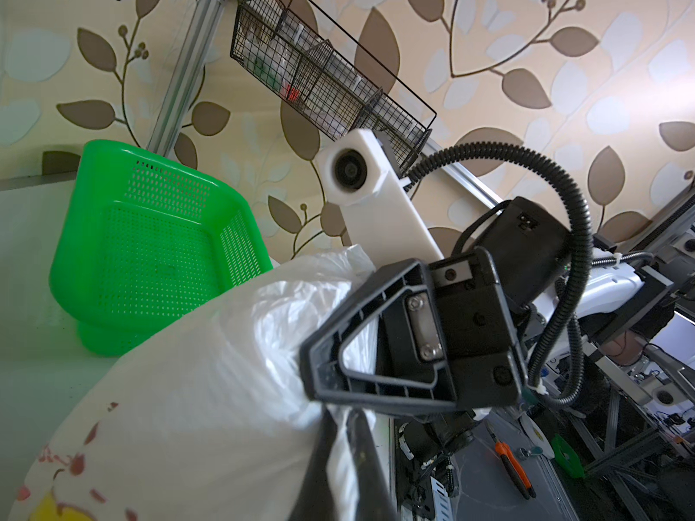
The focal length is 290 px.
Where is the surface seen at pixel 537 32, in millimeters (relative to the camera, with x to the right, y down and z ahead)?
(362, -408, 555)

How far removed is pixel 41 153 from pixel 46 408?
1.334ft

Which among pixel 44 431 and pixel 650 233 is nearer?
pixel 44 431

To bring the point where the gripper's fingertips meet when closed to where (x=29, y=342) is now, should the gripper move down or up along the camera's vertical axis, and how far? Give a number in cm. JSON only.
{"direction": "down", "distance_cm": 3.1}

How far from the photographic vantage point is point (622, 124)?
0.591 meters

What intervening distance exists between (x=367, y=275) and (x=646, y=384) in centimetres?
87.6

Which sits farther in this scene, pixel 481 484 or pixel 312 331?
pixel 481 484

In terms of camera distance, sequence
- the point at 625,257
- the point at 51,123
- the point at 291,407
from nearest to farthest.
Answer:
the point at 291,407 → the point at 625,257 → the point at 51,123

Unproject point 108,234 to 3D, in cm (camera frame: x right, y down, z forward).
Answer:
(-37.9, -3.8, 45.6)

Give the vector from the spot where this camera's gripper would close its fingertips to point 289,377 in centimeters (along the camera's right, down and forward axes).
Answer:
(-1.9, -1.3, 0.4)

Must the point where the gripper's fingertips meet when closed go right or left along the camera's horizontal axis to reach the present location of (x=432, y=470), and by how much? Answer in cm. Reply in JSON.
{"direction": "right", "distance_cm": 14.5}

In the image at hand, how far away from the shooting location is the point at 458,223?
697mm

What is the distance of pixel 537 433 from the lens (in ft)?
2.916

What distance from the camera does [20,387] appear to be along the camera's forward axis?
10.84 inches

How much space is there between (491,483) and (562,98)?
74.6 centimetres

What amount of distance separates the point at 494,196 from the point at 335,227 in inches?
14.73

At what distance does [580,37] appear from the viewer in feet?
1.806

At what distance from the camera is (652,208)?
63.9 centimetres

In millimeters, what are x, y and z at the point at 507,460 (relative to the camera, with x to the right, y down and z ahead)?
(364, 428, 667)

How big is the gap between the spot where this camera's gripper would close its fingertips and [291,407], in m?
0.019

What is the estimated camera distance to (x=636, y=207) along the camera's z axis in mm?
642

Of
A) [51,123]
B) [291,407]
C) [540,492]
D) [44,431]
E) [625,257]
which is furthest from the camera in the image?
[540,492]

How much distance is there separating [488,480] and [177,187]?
0.835 meters

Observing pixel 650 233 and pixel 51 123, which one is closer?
pixel 51 123

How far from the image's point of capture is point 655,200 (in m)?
0.633

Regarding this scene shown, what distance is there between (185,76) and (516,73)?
0.692 m

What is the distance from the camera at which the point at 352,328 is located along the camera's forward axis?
115mm
